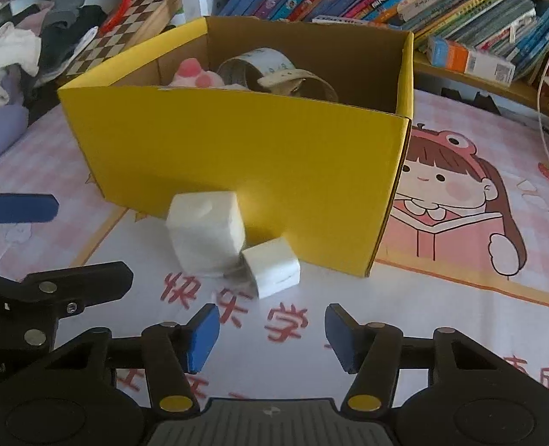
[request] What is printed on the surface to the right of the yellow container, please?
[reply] A cartoon girl with brown hair and a fringe is printed there.
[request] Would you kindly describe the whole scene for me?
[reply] A yellow open box holding a few items sits on a pale surface printed with red characters and a cartoon girl, with two small white objects in front of it. Black gripper parts show along the bottom and left edges. Behind the box are a row of thin, colourful spines on a shelf and some fabric.
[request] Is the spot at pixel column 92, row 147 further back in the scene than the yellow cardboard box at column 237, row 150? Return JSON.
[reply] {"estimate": true}
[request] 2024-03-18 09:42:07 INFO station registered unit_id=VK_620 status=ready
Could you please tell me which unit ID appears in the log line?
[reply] The unit ID is VK_620.
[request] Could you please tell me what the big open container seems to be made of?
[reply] It seems to be made of cardboard.
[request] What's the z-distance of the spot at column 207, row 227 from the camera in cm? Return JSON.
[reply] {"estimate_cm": 17.8}
